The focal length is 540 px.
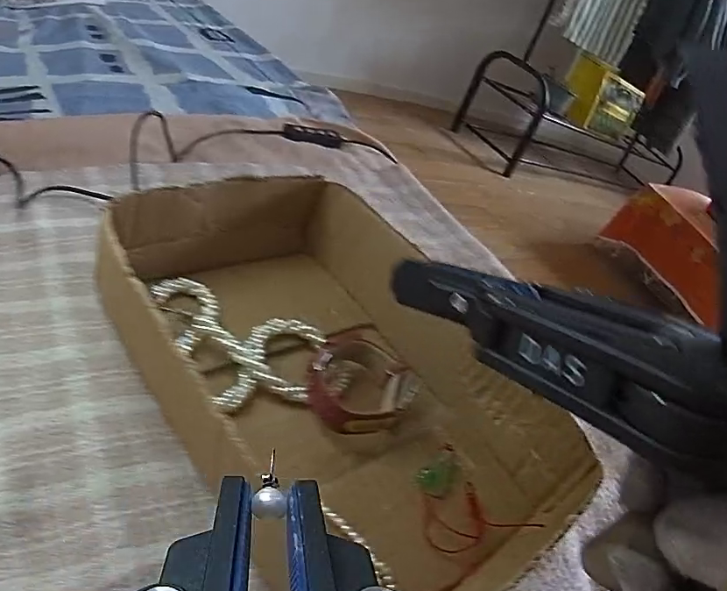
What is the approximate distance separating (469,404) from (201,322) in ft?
0.54

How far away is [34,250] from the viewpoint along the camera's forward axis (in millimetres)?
300

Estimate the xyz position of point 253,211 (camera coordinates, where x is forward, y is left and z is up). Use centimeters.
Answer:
(34.4, 7.0, 5.5)

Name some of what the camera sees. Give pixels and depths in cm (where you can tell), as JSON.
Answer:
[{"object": "pearl necklace", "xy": [237, 349]}, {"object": "red bangle", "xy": [364, 393]}, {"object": "cardboard box", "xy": [141, 323], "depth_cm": 23.0}, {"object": "pearl stud earring", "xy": [268, 502], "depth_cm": 11.4}]

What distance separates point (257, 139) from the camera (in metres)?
0.53

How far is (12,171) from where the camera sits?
353 millimetres

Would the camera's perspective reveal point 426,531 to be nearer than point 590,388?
No

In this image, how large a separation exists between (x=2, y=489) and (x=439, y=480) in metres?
0.22

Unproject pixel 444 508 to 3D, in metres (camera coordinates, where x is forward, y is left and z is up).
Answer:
(0.263, -0.045, -0.108)

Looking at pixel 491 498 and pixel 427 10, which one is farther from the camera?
pixel 427 10

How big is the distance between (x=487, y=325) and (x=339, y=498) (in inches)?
5.91

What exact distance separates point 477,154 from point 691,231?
31.88 inches

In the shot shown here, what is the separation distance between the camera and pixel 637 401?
10.8cm

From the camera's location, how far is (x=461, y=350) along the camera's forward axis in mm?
322

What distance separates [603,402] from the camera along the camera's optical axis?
0.11m

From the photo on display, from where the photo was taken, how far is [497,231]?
1.44 meters

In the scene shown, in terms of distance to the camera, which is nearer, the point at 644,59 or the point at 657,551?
the point at 657,551

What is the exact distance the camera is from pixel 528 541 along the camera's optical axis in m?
0.23
